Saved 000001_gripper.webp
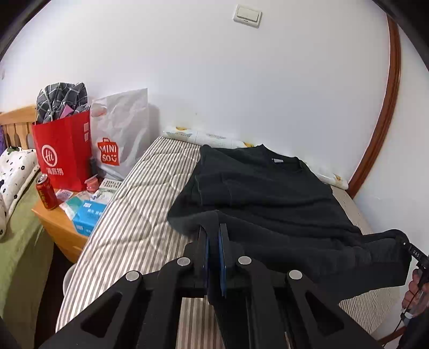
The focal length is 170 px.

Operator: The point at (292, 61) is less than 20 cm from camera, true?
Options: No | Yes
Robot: No
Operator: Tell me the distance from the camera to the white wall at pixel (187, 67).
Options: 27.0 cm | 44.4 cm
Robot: 44.4 cm
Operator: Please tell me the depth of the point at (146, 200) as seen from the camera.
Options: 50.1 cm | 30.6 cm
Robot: 30.6 cm
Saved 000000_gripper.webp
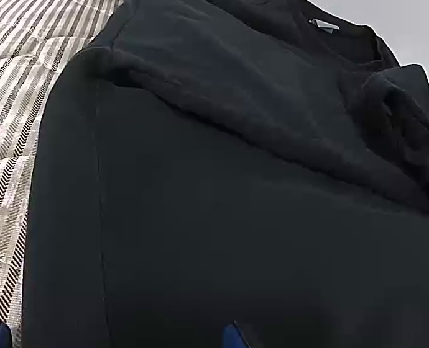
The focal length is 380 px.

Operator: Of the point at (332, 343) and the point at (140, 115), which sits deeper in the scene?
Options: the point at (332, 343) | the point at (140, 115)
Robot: the point at (140, 115)
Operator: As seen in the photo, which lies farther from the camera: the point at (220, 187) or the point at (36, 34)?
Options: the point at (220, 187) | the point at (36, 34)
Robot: the point at (36, 34)
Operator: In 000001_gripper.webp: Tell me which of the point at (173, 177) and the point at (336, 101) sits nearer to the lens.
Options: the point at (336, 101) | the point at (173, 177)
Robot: the point at (173, 177)
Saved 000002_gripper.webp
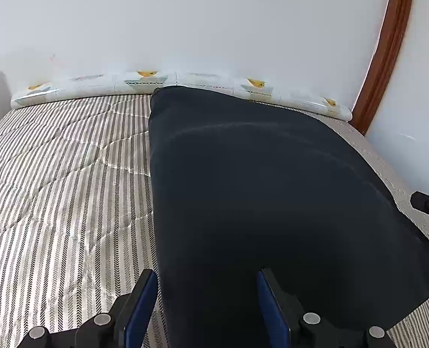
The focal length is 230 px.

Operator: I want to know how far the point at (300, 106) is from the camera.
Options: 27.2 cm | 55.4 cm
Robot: 55.4 cm
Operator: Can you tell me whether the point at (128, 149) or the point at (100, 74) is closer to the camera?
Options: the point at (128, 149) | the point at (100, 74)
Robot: the point at (128, 149)
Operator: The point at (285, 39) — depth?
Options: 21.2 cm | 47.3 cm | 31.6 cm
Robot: 47.3 cm
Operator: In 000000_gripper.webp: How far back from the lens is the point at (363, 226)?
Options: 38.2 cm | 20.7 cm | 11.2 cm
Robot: 20.7 cm
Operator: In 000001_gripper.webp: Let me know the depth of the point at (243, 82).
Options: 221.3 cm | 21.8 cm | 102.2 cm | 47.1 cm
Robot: 47.1 cm
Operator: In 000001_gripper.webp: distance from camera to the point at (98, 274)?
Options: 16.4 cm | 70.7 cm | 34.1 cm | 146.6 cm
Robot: 16.4 cm
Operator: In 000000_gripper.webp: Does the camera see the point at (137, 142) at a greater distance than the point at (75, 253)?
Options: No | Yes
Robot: Yes
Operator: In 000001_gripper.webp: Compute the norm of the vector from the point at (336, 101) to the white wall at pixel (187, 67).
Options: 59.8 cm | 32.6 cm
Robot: 59.8 cm
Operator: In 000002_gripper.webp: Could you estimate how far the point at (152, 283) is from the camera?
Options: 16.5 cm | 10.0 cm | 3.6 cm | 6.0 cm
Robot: 10.0 cm
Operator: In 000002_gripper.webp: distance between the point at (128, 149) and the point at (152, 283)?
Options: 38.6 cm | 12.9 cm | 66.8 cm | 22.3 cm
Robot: 22.3 cm
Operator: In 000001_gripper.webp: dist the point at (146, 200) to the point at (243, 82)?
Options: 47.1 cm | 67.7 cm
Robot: 47.1 cm
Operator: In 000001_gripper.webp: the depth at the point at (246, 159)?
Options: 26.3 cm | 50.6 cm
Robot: 50.6 cm
